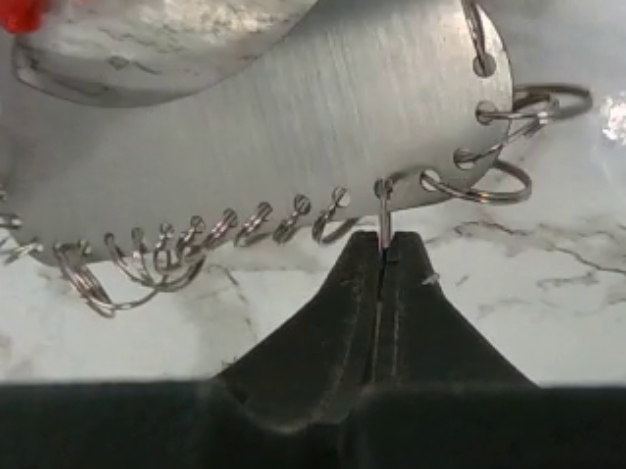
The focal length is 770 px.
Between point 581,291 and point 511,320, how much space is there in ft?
0.071

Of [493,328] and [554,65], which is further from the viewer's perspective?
[493,328]

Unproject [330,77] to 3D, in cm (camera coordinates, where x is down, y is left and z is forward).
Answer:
(-3.0, -0.3, 14.6)

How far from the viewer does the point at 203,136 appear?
16.7 centimetres

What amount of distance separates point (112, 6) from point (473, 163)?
11.0cm

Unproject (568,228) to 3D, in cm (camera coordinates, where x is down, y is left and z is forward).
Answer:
(-0.1, -6.6, 19.6)

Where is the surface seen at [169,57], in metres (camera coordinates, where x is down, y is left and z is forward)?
(-0.045, 0.036, 0.201)

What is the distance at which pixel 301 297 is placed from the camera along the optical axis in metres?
0.228

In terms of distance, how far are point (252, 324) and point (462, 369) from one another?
159 millimetres

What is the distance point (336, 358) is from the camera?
89 mm

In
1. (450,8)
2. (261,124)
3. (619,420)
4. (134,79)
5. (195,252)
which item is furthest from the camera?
(134,79)

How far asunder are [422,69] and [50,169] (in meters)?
0.106

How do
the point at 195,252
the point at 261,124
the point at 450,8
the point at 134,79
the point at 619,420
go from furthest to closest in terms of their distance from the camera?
the point at 134,79 → the point at 195,252 → the point at 261,124 → the point at 450,8 → the point at 619,420

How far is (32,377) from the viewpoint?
27.1 cm

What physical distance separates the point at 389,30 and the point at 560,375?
127 mm

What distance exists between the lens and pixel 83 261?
20.2 centimetres

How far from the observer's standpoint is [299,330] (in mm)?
98

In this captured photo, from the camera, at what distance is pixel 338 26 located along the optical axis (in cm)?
14.1

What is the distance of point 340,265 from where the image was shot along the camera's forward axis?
12.6 centimetres

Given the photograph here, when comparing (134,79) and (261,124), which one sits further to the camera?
(134,79)

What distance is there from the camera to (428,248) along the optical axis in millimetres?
209
